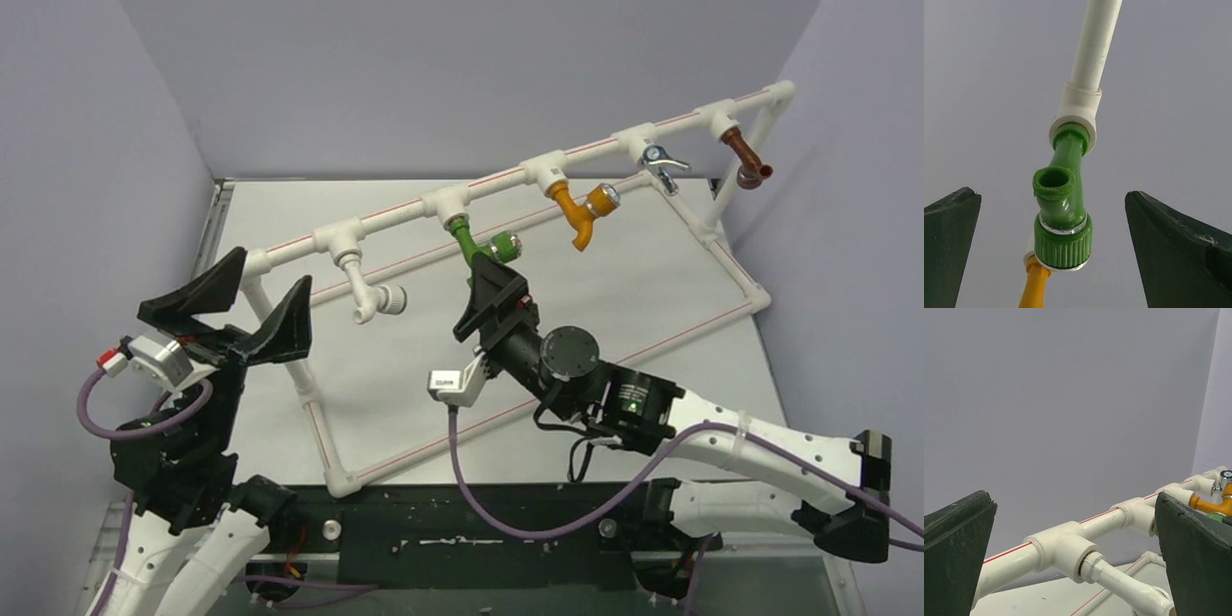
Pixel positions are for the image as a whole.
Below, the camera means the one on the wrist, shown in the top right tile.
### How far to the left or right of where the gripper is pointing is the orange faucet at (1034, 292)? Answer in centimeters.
Around 1.8 cm to the left.

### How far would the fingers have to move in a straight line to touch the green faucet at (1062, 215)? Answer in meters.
0.016 m.

